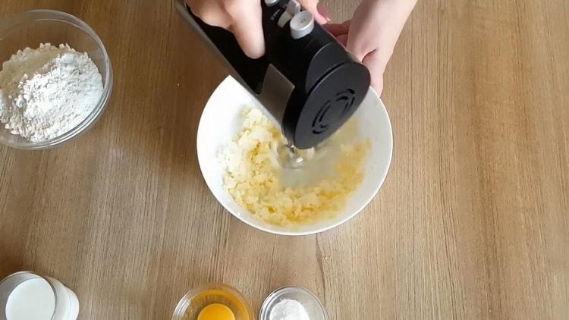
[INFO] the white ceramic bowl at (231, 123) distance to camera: 100.6 cm
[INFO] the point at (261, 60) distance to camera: 78.5 cm
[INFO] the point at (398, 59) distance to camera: 104.4 cm
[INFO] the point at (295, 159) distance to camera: 100.3 cm
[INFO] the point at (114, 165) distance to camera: 101.4 cm
